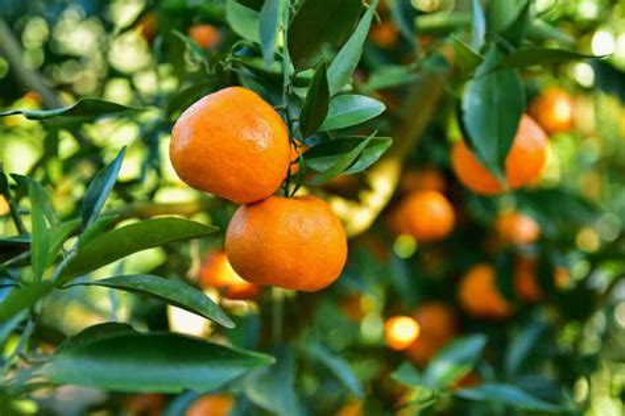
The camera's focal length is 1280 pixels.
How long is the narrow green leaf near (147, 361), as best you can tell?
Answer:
9.0 cm
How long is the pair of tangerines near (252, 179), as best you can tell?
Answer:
11.1 cm
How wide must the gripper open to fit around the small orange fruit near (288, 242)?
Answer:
6.1 cm
